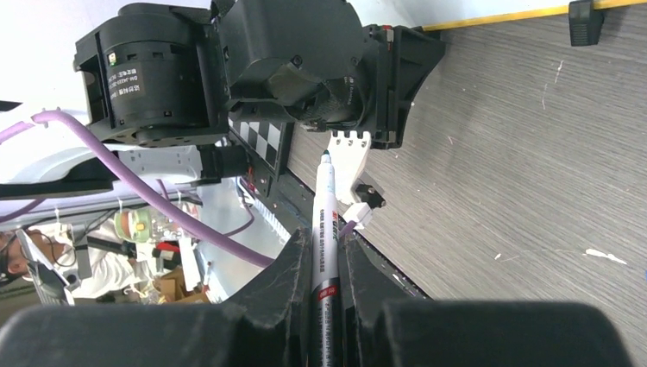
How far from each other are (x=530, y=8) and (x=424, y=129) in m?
0.146

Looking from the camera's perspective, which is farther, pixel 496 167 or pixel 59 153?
pixel 496 167

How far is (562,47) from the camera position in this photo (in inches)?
11.23

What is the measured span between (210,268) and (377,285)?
1058 millimetres

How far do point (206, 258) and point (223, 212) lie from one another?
240 millimetres

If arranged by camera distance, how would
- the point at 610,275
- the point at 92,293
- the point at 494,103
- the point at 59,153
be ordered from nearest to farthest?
1. the point at 610,275
2. the point at 59,153
3. the point at 494,103
4. the point at 92,293

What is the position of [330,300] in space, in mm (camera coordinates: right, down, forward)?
(2, 35, 109)

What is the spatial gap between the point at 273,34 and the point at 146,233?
0.980 metres

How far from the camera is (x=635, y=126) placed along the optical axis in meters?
0.254

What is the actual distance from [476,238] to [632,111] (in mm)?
168

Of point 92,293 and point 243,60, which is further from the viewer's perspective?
point 92,293

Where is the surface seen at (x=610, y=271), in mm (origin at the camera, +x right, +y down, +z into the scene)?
(221, 68, 275)

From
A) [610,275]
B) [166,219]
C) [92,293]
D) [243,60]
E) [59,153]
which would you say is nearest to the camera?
[243,60]

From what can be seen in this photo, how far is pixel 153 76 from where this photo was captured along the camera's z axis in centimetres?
22.1

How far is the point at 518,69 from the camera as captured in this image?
31.6 cm

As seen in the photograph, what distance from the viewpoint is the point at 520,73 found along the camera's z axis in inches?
12.37

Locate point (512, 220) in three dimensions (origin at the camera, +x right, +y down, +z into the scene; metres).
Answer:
(0.174, 0.034, 0.335)

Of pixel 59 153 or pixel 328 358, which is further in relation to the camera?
pixel 59 153

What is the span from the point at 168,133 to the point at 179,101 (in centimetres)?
2.1

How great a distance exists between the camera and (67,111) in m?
0.259

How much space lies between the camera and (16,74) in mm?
741

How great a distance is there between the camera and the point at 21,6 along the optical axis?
69.6 cm

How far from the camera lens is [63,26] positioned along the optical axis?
2.438ft
